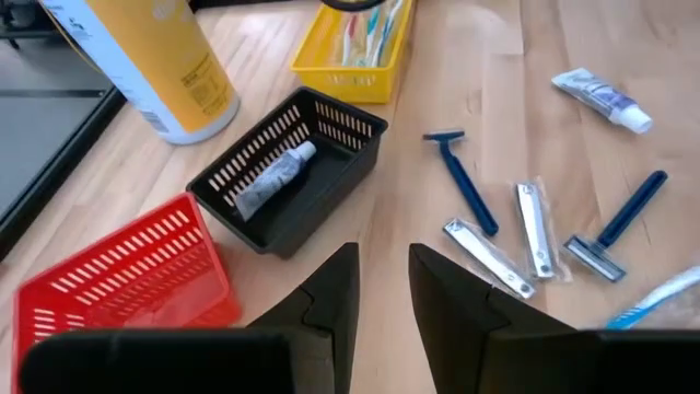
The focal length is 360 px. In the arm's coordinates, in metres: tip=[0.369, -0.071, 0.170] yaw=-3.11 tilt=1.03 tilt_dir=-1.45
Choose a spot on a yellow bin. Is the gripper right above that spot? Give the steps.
Yellow bin: at (356, 83)
Going straight down, the gripper lands at: (404, 383)
Error right in the picture ≈ -0.025 m
Error up in the picture ≈ 0.281 m
Picture right, in the arm's axes = (cos(yaw), sin(yaw)) = (cos(-3.11), sin(-3.11)) = (-1.000, -0.032)
Picture up, in the arm's axes = (-sin(yaw), cos(yaw)) = (0.032, -1.000)
Move = error right * picture right + error up * picture up = -0.025 * (-1.000, -0.032) + 0.281 * (0.032, -1.000) = (0.034, -0.280) m
New position = tip + move = (0.369, -0.071) + (0.034, -0.280) = (0.403, -0.351) m
Distance to move = sqrt(0.034^2 + (-0.280)^2) = 0.282 m
Lined up (within 0.02 m)? 0.282 >= 0.02, so no
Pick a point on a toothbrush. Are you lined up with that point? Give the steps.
Toothbrush: at (630, 315)
Going straight down, the gripper lands at: (404, 383)
Error right in the picture ≈ 0.151 m
Error up in the picture ≈ 0.031 m
Picture right, in the arm's axes = (cos(yaw), sin(yaw)) = (cos(-3.11), sin(-3.11)) = (-1.000, -0.032)
Picture up, in the arm's axes = (-sin(yaw), cos(yaw)) = (0.032, -1.000)
Move = error right * picture right + error up * picture up = 0.151 * (-1.000, -0.032) + 0.031 * (0.032, -1.000) = (-0.150, -0.036) m
New position = tip + move = (0.369, -0.071) + (-0.150, -0.036) = (0.219, -0.107) m
Distance to move = sqrt((-0.150)^2 + (-0.036)^2) = 0.154 m
Lined up (within 0.02 m)? 0.154 >= 0.02, so no
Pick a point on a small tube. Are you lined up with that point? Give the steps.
Small tube: at (594, 92)
Going straight down, the gripper lands at: (404, 383)
Error right in the picture ≈ 0.203 m
Error up in the picture ≈ 0.236 m
Picture right, in the arm's axes = (cos(yaw), sin(yaw)) = (cos(-3.11), sin(-3.11)) = (-1.000, -0.032)
Picture up, in the arm's axes = (-sin(yaw), cos(yaw)) = (0.032, -1.000)
Move = error right * picture right + error up * picture up = 0.203 * (-1.000, -0.032) + 0.236 * (0.032, -1.000) = (-0.195, -0.242) m
New position = tip + move = (0.369, -0.071) + (-0.195, -0.242) = (0.174, -0.313) m
Distance to move = sqrt((-0.195)^2 + (-0.242)^2) = 0.311 m
Lined up (within 0.02 m)? 0.311 >= 0.02, so no
